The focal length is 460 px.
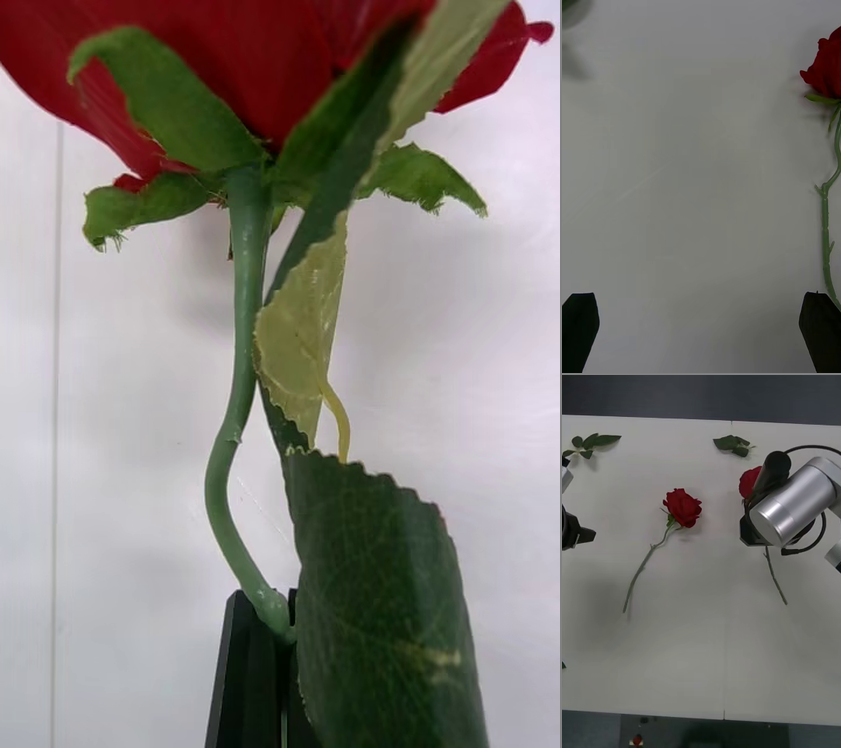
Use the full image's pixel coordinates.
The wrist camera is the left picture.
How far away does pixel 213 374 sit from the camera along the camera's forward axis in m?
0.138

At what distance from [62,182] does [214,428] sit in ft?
0.276

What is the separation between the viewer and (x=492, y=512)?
0.471ft

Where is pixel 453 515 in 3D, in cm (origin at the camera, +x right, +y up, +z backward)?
(5.6, -4.4, -14.4)

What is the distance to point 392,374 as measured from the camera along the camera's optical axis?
0.138m

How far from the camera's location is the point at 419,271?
0.441ft

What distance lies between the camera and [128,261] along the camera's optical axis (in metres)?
0.134

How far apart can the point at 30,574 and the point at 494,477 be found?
0.495 feet

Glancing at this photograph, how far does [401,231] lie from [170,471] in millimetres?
100

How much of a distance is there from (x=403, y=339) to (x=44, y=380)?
0.109 m

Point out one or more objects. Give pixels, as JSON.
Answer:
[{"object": "red rose stem", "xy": [239, 409]}]

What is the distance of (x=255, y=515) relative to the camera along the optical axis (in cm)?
14.4

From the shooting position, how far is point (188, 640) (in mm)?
149

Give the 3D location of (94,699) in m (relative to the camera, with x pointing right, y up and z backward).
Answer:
(-0.060, -0.108, -0.152)

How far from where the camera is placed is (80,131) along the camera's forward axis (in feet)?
0.425
